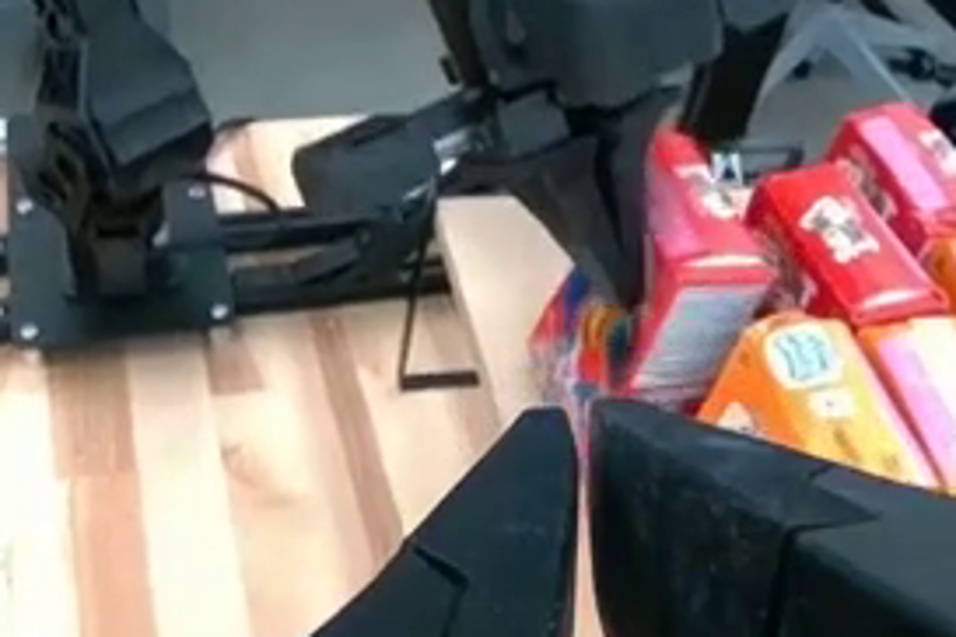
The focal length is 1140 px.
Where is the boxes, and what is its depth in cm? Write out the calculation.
Pixel: (845, 285)
Opposite edges: (797, 293), (888, 227)
Span in the image = √((888 − 797)² + (293 − 227)²) = 112 px
True span ≈ 4.2 cm
Depth = focal length × true span / span in the image = 1140 × 4.2 / 112 = 42.8 cm
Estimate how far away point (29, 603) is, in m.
0.551
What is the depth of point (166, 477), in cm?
61.4
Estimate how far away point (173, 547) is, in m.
0.585
